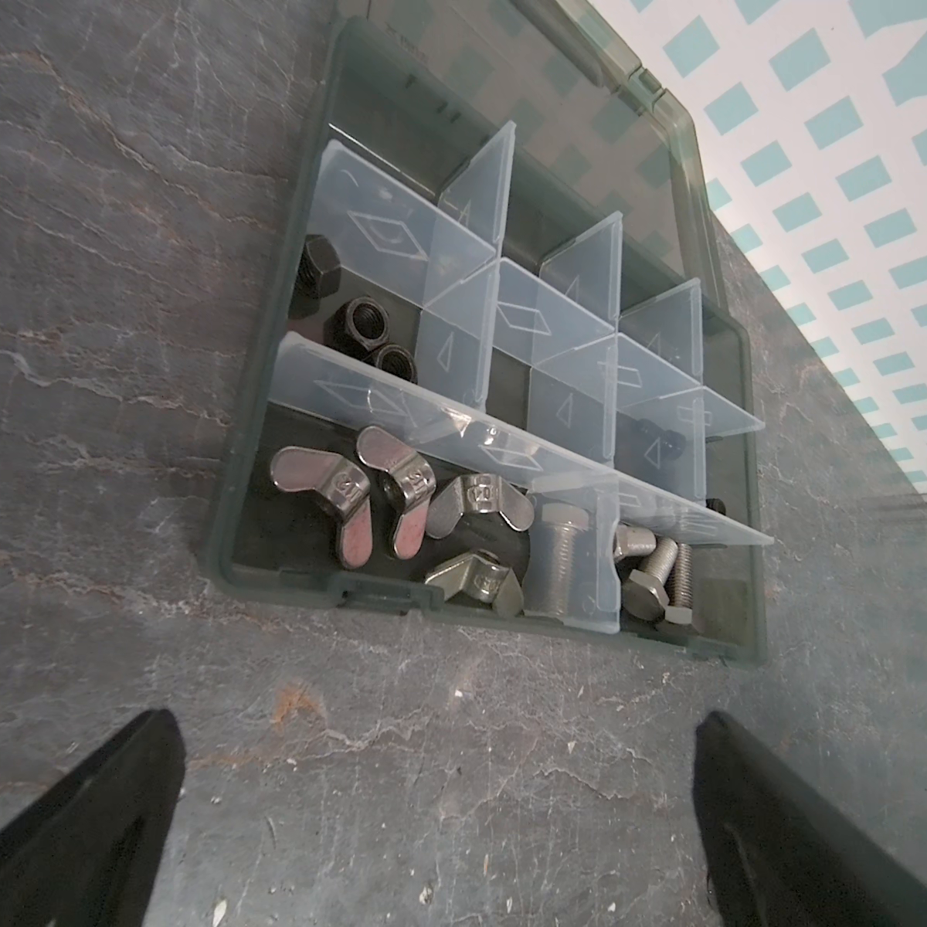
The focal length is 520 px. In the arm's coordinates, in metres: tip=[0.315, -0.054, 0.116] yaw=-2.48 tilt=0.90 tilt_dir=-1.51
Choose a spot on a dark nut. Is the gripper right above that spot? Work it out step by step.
Dark nut: pixel (320, 272)
Spot straight below the gripper: (245, 669)
Error right in the picture ≈ 0.010 m
Error up in the picture ≈ 0.133 m
Picture right, in the arm's axes = (cos(yaw), sin(yaw)) = (cos(-2.48), sin(-2.48)) = (-0.789, -0.614)
Picture up, in the arm's axes = (-sin(yaw), cos(yaw)) = (0.614, -0.789)
Move = error right · picture right + error up · picture up = 0.010 · (-0.789, -0.614) + 0.133 · (0.614, -0.789) = (0.074, -0.111) m
Target = tip + move = (0.315, -0.054) + (0.074, -0.111) = (0.389, -0.165) m
Length of the move = √(0.074² + (-0.111)²) = 0.133 m
Lined up (within 0.02 m)? 0.133 ≥ 0.02, so no
